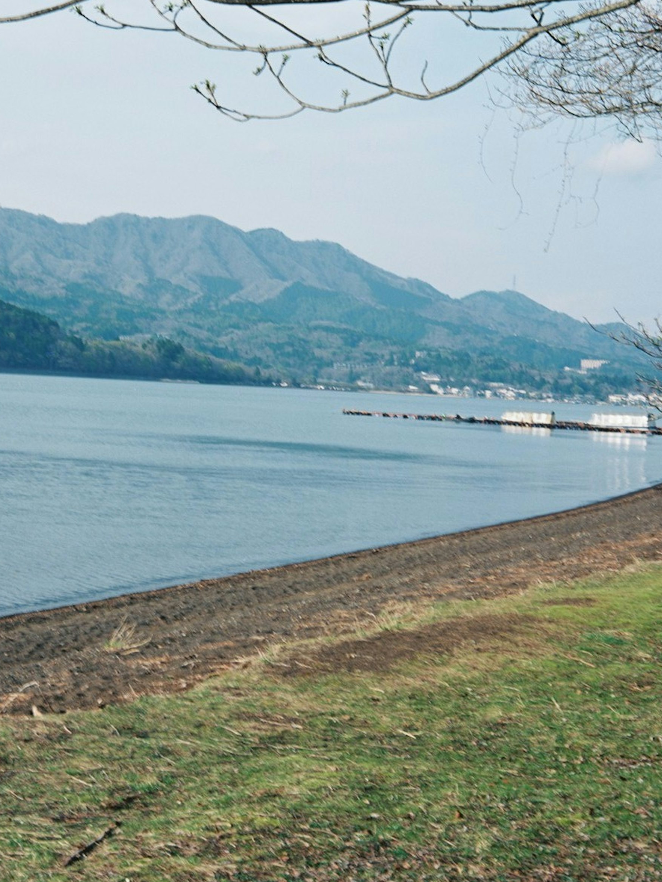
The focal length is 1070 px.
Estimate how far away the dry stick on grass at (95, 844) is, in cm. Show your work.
Edges: (65, 866), (119, 822)
Actual size ~ 38.1 cm
Apparent size = sqrt((119 - 65)**2 + (866 - 822)**2) = 70 px
Distance = focal length * actual size / apparent size = 1070 * 38.1 / 70 = 582.4 cm
